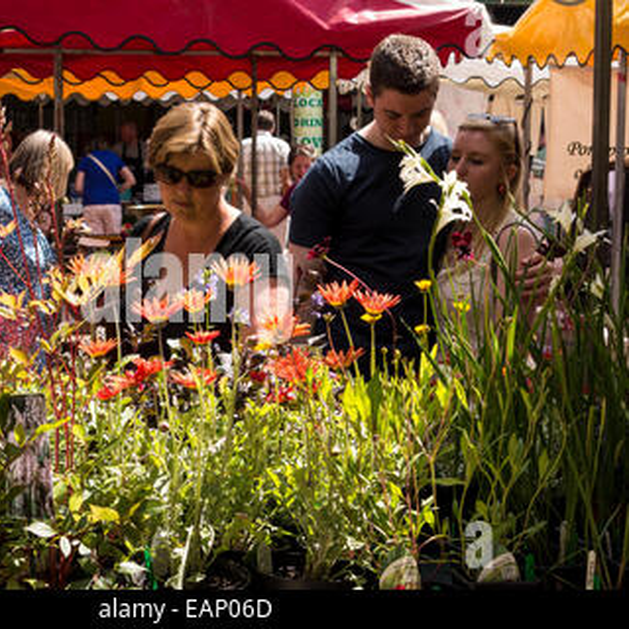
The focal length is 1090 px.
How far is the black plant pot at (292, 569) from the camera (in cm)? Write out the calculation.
Endpoints: (255, 576), (351, 583)
True span ≈ 11.1 cm
Span in pixels = √((351 - 255)² + (583 - 576)²) = 96 px
Depth = focal length · true span / span in pixels = 1090 · 11.1 / 96 = 126.0 cm
